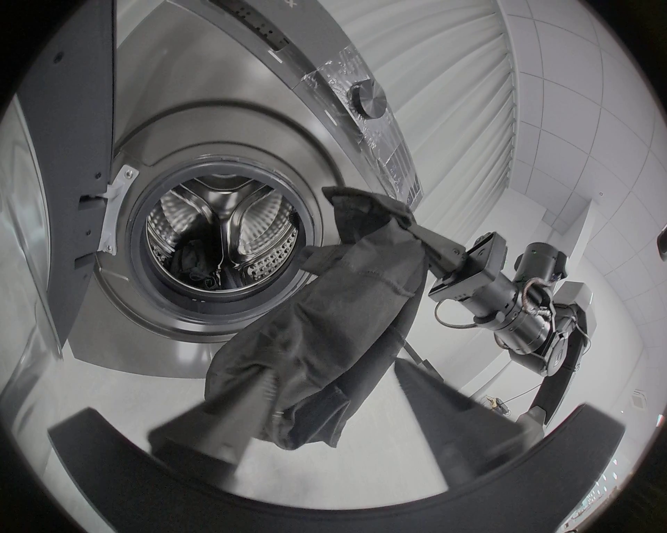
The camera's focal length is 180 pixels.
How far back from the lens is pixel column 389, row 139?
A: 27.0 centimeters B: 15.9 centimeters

A

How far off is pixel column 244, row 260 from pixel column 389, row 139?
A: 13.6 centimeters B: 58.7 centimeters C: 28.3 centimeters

B

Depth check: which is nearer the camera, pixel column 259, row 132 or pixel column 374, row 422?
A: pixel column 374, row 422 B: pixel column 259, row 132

B

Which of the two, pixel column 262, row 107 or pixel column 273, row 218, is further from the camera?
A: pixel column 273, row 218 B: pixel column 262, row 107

A

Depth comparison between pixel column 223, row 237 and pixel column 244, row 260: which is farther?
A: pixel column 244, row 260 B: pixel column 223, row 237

A

